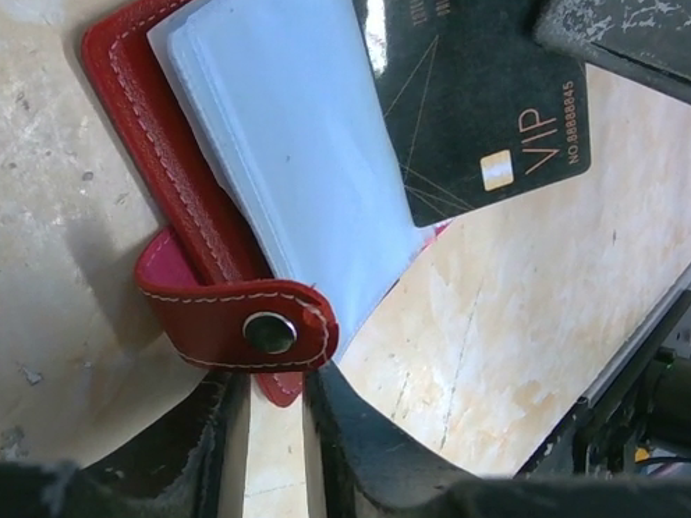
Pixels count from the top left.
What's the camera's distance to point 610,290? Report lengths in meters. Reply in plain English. Roughly 0.358 metres.
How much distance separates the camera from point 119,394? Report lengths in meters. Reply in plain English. About 0.126 metres.
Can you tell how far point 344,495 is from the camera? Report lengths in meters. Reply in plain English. Close to 0.082 metres.
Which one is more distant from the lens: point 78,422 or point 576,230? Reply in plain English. Point 576,230.
